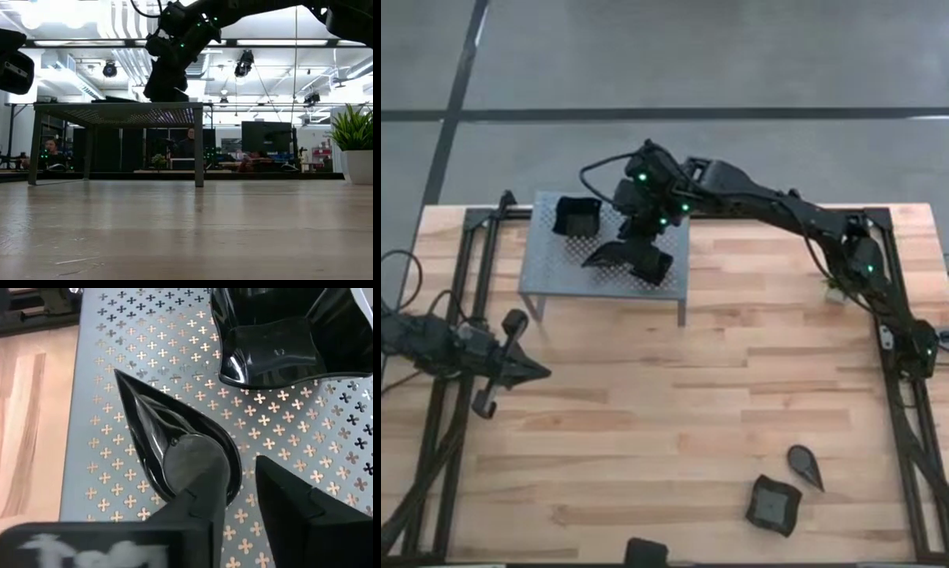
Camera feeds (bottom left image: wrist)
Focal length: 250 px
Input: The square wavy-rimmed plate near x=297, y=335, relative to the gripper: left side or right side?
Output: right
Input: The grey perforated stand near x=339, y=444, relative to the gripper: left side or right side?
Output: right
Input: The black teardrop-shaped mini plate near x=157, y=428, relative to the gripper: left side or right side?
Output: left
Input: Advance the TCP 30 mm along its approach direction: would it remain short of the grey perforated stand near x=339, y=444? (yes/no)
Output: Yes.
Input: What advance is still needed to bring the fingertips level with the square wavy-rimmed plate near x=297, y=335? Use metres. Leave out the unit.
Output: 0.091
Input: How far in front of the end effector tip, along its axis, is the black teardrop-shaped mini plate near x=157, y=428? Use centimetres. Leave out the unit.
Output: 3.3
